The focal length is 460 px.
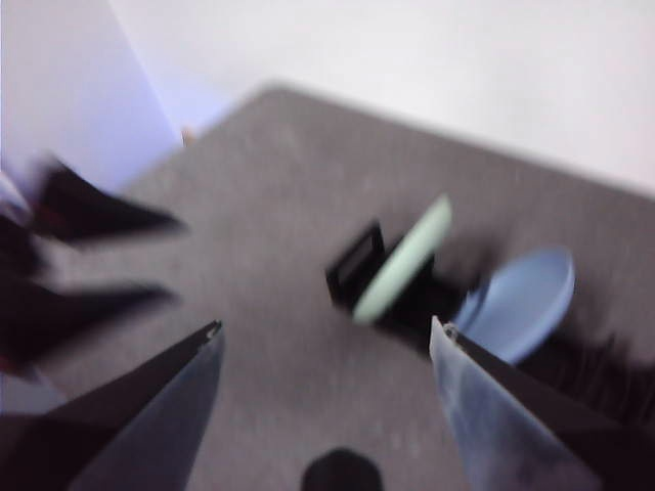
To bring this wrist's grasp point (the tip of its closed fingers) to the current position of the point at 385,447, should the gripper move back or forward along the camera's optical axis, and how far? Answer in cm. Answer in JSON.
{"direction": "forward", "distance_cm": 41.6}

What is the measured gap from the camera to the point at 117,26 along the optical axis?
1416 mm

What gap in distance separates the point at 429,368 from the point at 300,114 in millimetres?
653

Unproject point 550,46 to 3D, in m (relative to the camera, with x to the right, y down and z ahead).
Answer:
(0.319, -0.294, 0.690)

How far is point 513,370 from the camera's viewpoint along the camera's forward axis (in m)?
0.103

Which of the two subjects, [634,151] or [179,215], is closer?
[634,151]

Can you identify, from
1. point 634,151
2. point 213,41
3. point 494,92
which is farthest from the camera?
point 213,41

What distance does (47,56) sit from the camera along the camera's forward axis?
4.331ft

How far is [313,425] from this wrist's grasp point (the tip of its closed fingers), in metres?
0.487

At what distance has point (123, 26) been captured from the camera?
1430 millimetres

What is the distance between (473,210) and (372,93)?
36.8 cm

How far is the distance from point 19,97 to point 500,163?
131.9cm

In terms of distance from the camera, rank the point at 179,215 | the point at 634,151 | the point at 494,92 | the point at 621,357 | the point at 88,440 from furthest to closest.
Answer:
the point at 179,215
the point at 494,92
the point at 634,151
the point at 621,357
the point at 88,440

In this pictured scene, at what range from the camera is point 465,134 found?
898mm

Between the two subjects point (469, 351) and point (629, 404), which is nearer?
point (469, 351)

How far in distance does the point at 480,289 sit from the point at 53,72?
1.367 m

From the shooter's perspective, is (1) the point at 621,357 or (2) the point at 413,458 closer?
(2) the point at 413,458

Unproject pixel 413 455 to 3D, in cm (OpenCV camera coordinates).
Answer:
(9.1, 24.7, 54.0)

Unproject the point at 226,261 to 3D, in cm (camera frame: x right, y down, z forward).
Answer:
(-18.2, 2.9, 77.1)

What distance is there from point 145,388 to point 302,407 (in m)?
0.536

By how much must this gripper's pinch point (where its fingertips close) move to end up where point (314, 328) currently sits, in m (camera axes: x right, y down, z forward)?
(-0.030, 0.097, 0.531)

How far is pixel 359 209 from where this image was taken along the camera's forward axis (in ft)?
2.651

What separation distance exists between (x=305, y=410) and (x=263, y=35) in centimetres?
85.1

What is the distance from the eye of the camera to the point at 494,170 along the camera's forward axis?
82.4 centimetres

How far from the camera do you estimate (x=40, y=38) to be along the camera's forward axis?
128.3 cm

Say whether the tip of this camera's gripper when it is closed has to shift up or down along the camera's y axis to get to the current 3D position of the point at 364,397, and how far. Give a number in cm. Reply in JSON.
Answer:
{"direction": "down", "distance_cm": 17.1}

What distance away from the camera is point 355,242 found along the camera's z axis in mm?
667
